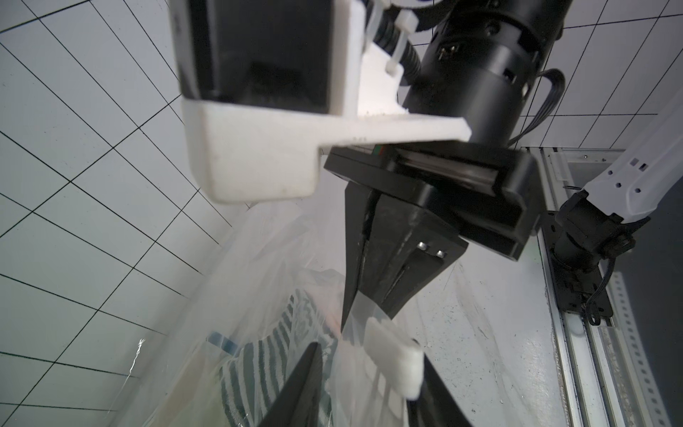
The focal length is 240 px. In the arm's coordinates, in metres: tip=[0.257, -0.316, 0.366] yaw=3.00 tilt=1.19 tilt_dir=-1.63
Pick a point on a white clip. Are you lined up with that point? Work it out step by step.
White clip: pixel (393, 360)
Going straight down, the gripper lands at: (398, 411)
Offset right in the image ≈ 0.017 m (measured parallel to the ground, though from here the point appears left of the landing spot)
Offset up in the image ≈ -0.008 m (measured parallel to the ground, though from here the point appears above the landing spot)
Image right, in the arm's axes = (cos(yaw), sin(yaw)) = (cos(3.00), sin(3.00)) = (-0.990, 0.141)
Image up, in the arm's axes = (-sin(yaw), cos(yaw)) = (-0.141, -0.990)
Move = offset right × image right + offset up × image up = 0.017 × (-0.990, 0.141) + (-0.008) × (-0.141, -0.990) = (-0.016, 0.010) m
Goal = tip + move = (0.257, -0.316) + (-0.016, 0.010) = (0.241, -0.306) m
Distance to move = √((-0.016)² + 0.010²) = 0.019 m
Lined up (within 0.02 m)? 0.019 < 0.02, so yes
